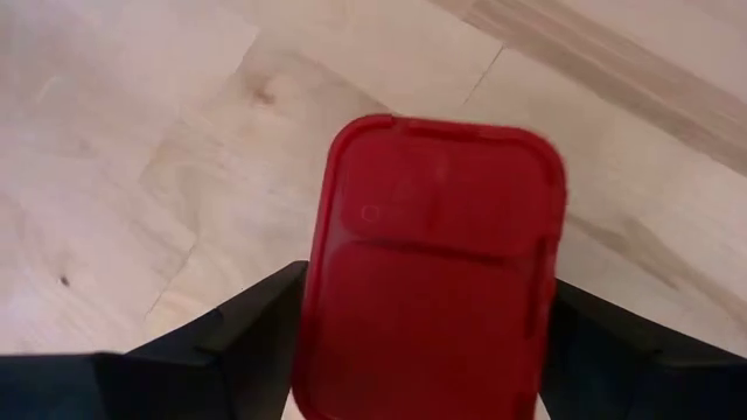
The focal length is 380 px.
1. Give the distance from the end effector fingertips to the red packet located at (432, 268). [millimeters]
33
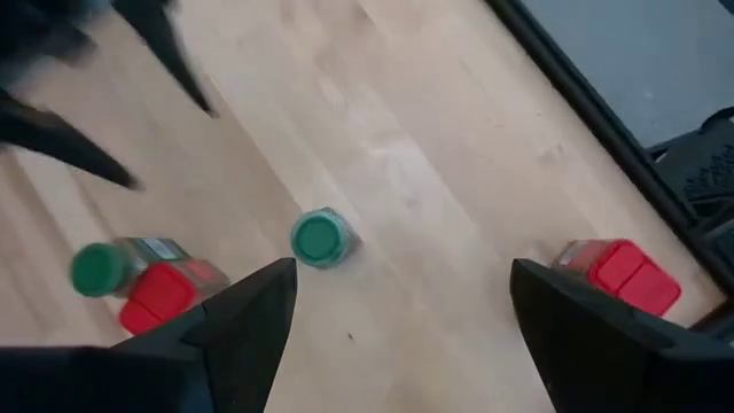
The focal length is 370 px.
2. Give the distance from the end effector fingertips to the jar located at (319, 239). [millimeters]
190
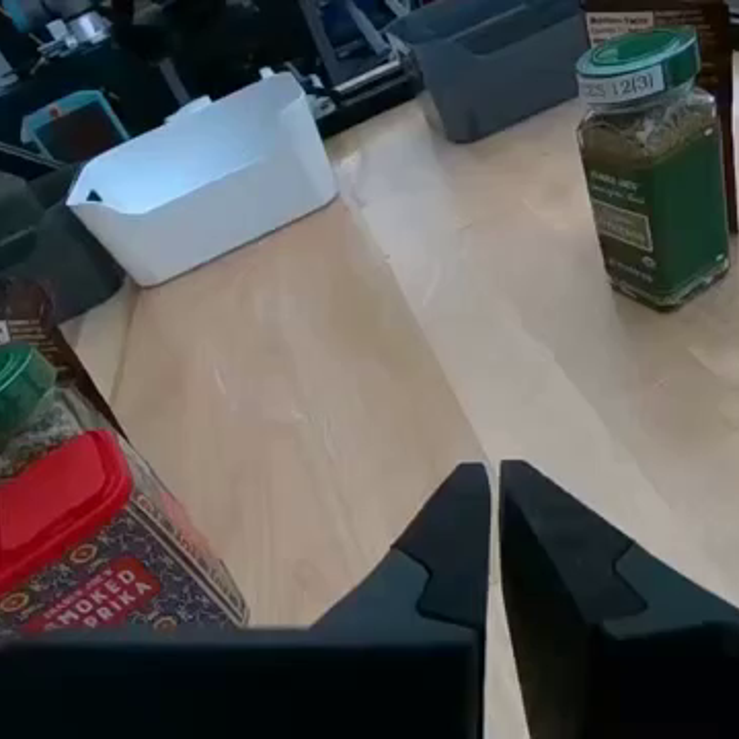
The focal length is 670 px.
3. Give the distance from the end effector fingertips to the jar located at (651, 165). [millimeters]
174
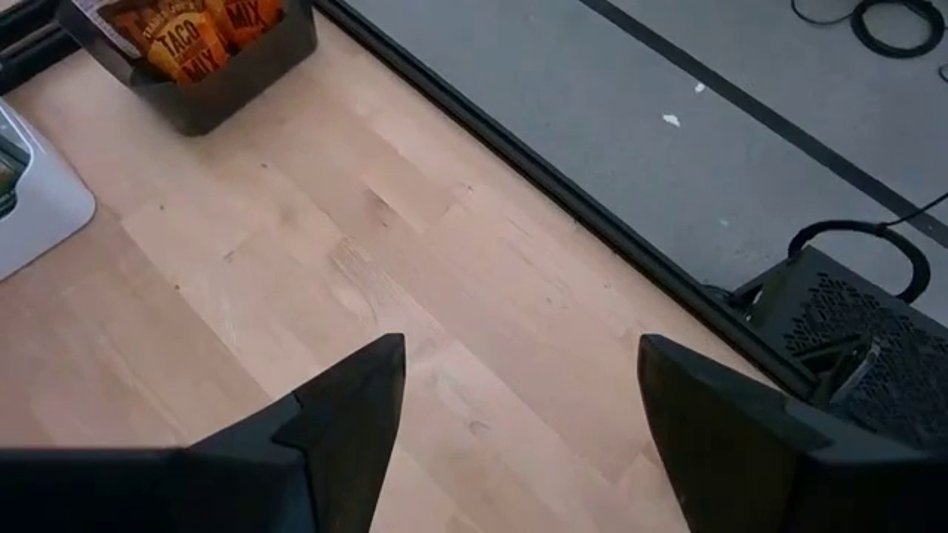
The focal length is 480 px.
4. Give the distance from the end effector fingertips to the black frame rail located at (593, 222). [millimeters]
350
